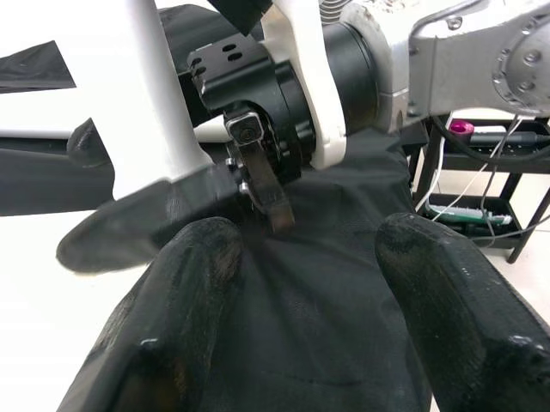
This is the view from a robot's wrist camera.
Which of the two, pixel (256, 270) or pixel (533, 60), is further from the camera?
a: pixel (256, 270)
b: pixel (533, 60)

a

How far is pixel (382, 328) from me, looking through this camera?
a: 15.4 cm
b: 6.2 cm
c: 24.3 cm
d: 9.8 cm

a

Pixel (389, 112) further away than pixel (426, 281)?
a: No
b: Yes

b

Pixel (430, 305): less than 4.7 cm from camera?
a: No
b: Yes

a

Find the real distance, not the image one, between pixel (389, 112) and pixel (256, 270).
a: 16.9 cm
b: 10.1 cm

b

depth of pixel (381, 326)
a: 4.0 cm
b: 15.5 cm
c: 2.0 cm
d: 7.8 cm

b

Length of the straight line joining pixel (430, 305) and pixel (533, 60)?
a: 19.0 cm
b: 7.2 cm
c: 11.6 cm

c

